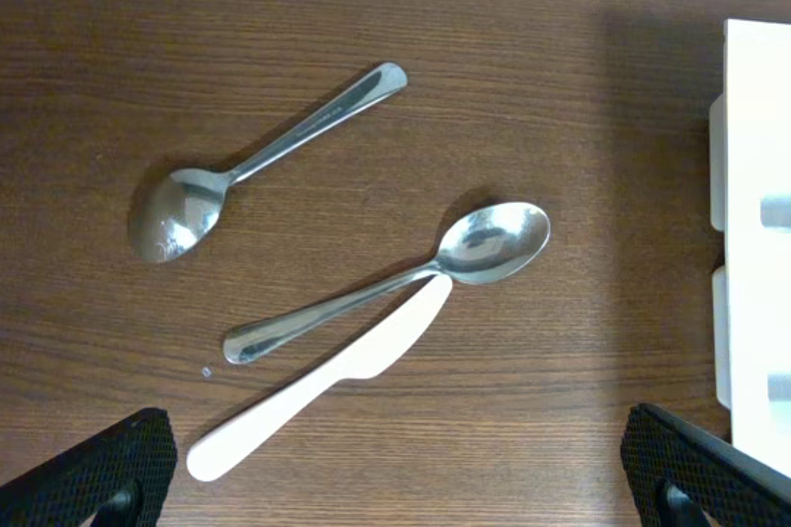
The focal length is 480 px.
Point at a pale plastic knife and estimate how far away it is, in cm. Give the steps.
Pixel: (360, 363)
Endpoints: (191, 474), (447, 297)
Size in the image = √((447 - 191)² + (474 - 297)²) = 311 px
Actual size ≈ 17.3 cm
Distance from the camera = focal length · actual size / size in the image = 480 · 17.3 / 311 = 26.7 cm
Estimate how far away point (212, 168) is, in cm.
28.0
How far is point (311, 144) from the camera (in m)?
0.284
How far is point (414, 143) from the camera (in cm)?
28.7
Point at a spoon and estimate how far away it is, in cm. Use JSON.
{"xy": [493, 241], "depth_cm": 27.8}
